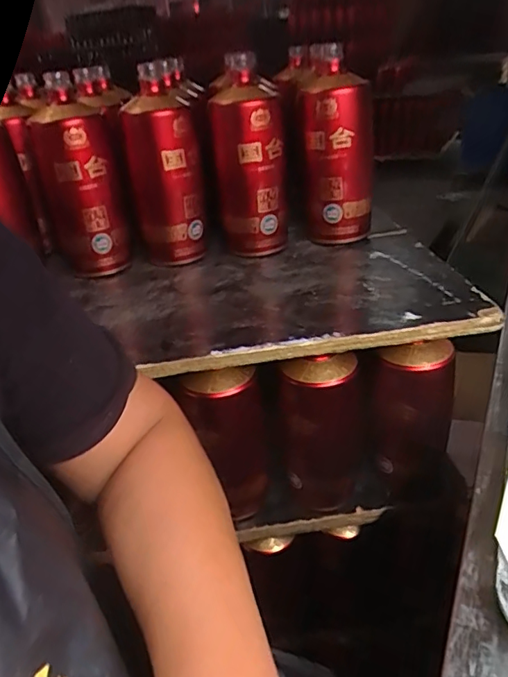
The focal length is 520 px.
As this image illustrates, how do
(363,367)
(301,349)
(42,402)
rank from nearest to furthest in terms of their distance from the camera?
(42,402) → (301,349) → (363,367)

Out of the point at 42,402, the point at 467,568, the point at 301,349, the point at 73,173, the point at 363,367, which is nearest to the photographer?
the point at 42,402

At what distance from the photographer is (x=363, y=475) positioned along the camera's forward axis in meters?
0.540

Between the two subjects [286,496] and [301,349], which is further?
[286,496]

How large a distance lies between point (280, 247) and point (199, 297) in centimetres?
13.8

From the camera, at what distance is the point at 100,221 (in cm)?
57.3

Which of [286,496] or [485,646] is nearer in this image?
[485,646]

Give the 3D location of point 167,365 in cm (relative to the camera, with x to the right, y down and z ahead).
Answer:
(-7.0, 2.2, 41.8)

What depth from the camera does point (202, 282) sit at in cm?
57.0

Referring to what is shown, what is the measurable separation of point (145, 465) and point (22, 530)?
10.5 cm

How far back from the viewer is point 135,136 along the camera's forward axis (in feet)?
1.856

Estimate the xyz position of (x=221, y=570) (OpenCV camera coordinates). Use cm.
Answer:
(-1.7, 11.6, 25.9)

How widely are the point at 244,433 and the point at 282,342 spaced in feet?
0.554

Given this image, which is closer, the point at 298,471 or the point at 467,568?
the point at 467,568

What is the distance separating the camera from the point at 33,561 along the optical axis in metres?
0.197

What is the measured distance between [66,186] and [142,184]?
82mm

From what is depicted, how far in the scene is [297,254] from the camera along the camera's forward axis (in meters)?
0.613

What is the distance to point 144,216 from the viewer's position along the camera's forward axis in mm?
602

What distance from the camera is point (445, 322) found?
0.430 m

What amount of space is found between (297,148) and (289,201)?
2.40 inches

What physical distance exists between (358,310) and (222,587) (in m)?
0.290

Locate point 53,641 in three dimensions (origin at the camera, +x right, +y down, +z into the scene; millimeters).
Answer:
(-75, 114, 193)

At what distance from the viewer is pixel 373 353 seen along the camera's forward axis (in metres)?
0.489
